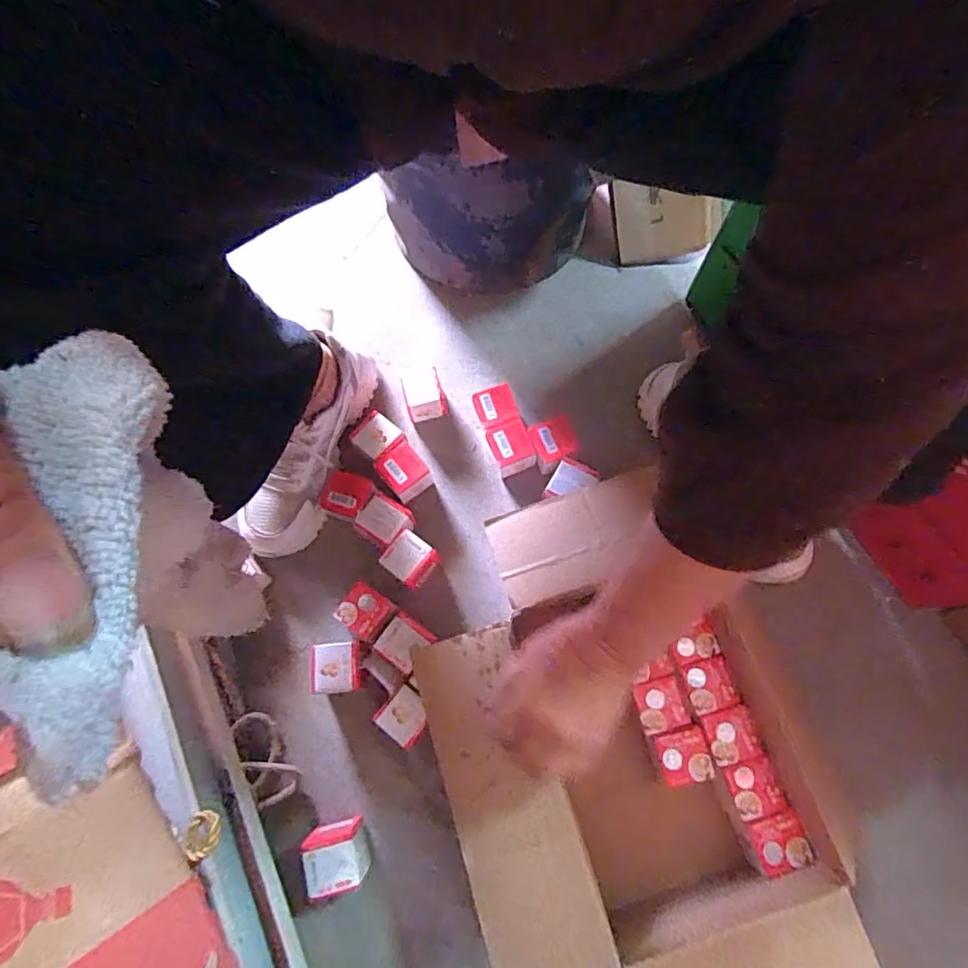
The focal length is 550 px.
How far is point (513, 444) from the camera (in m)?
0.565
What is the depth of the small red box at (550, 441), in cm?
58.0
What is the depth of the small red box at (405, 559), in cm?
55.4
